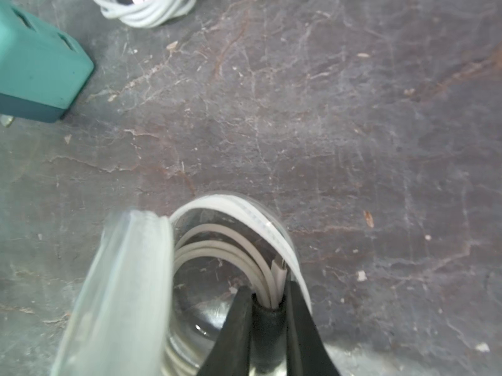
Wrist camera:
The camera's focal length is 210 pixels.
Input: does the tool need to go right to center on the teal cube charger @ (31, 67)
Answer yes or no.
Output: no
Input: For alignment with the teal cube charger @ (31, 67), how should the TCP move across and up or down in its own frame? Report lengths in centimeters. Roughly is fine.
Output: left: 12cm, then up: 9cm
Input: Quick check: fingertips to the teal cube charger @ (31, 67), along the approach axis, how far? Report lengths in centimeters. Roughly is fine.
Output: 5cm
